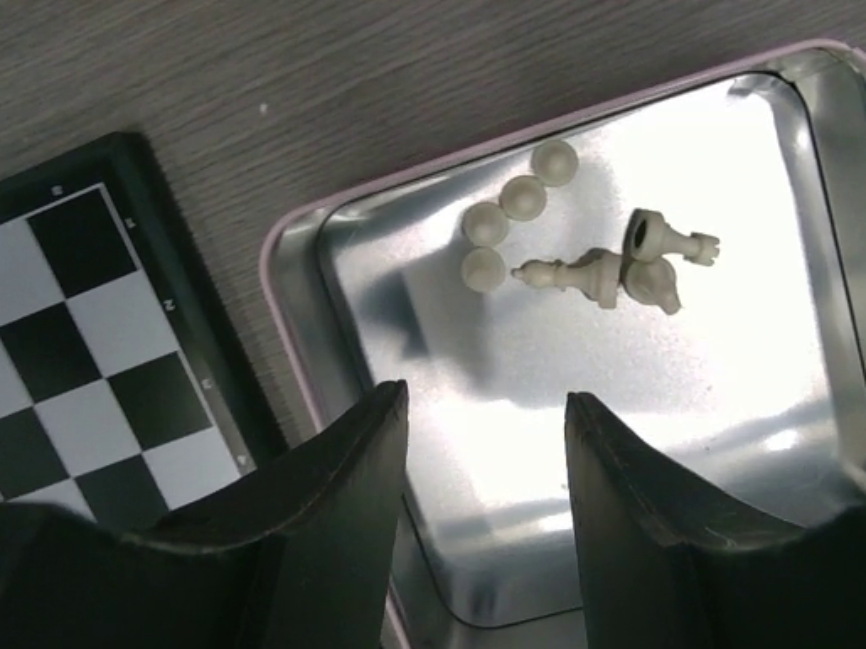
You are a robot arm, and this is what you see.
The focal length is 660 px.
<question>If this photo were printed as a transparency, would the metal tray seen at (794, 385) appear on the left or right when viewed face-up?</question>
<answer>right</answer>
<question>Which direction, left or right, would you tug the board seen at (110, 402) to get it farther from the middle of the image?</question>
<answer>left</answer>
